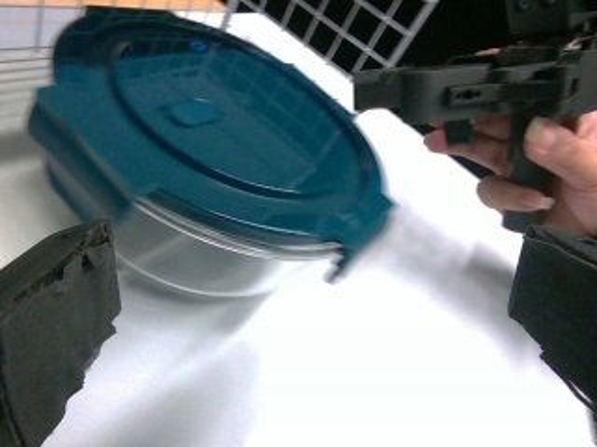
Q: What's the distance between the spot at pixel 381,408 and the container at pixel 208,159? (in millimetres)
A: roughly 151 millimetres
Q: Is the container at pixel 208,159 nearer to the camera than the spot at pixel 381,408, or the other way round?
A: the container at pixel 208,159
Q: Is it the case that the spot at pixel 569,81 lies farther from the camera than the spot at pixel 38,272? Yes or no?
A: yes
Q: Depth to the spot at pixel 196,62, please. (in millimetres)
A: roughly 195 millimetres
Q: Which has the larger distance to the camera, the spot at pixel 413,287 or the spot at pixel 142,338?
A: the spot at pixel 413,287
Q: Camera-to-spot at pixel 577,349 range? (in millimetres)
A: roughly 81 millimetres
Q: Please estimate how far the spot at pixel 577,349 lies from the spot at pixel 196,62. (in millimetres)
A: roughly 186 millimetres
